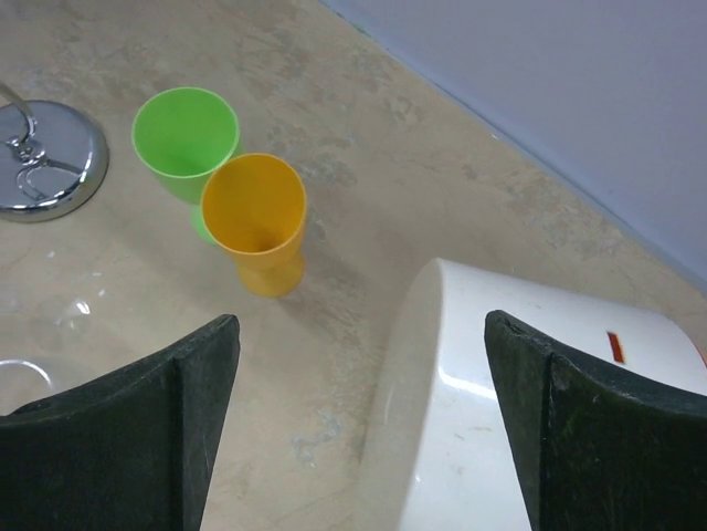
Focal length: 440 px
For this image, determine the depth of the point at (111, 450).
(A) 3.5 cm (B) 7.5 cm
(B) 7.5 cm
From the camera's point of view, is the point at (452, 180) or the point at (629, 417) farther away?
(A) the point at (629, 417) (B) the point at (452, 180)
(B) the point at (452, 180)
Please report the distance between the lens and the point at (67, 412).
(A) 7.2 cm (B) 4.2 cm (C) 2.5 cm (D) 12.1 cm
(A) 7.2 cm
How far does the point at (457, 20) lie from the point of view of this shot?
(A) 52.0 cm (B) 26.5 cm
(A) 52.0 cm
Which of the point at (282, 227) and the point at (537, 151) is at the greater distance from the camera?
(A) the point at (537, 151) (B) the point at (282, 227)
(A) the point at (537, 151)
